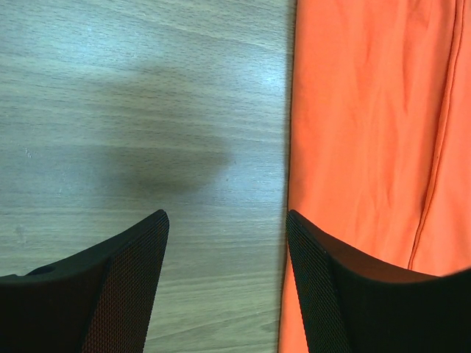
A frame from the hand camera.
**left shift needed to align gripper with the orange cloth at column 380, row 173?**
No

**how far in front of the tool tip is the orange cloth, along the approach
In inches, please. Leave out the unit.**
2.7

